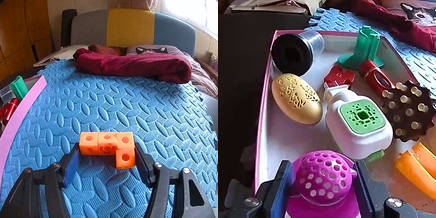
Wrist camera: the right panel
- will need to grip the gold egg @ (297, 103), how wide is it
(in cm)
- About 4.1 cm
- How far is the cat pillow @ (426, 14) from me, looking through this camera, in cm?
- About 67.3 cm
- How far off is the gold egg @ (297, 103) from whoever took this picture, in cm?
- About 18.6 cm
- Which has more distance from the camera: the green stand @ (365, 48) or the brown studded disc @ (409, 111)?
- The green stand
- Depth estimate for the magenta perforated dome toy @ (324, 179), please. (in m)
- About 0.099 m
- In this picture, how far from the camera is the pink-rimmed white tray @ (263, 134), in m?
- About 0.167 m
